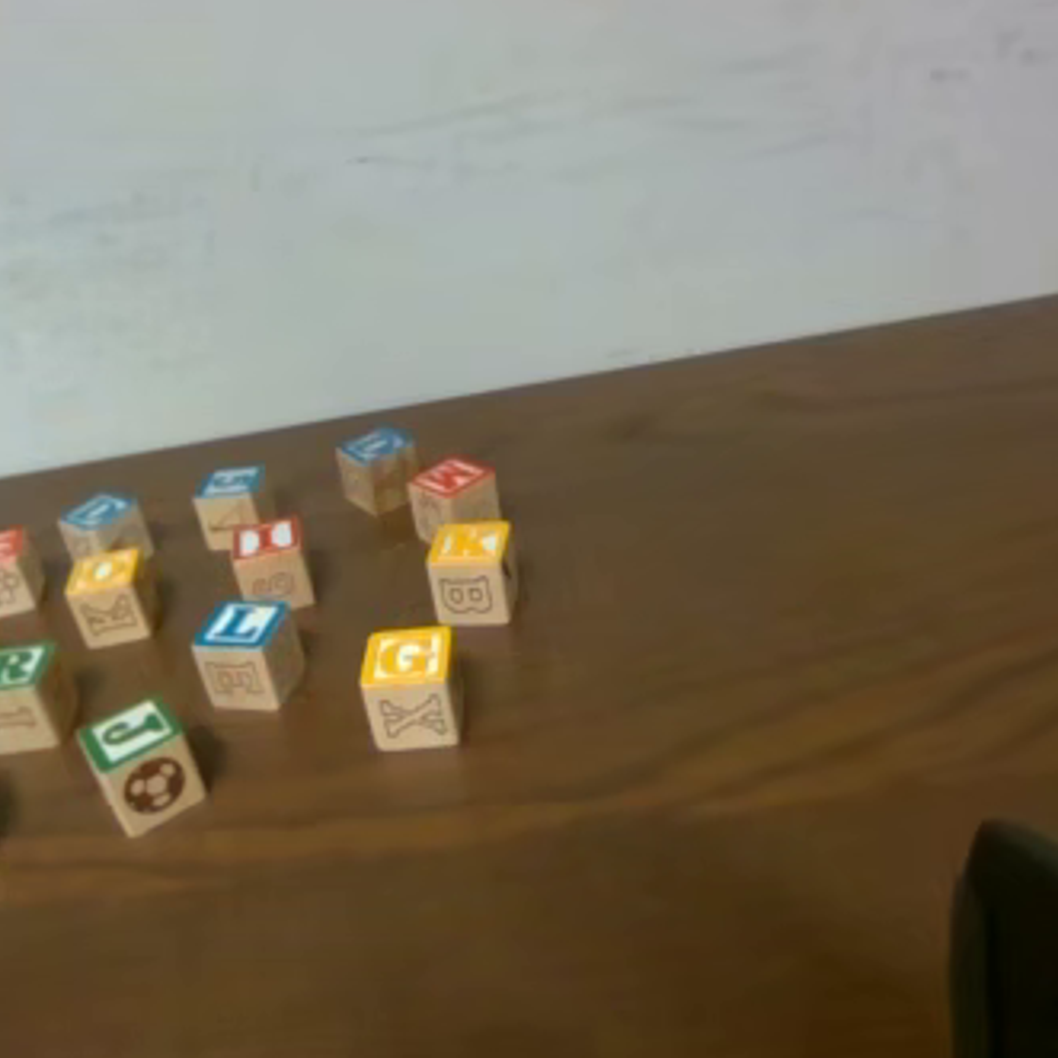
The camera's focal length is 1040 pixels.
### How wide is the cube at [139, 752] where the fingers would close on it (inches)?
about 1.2 in

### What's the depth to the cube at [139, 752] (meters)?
about 0.341 m

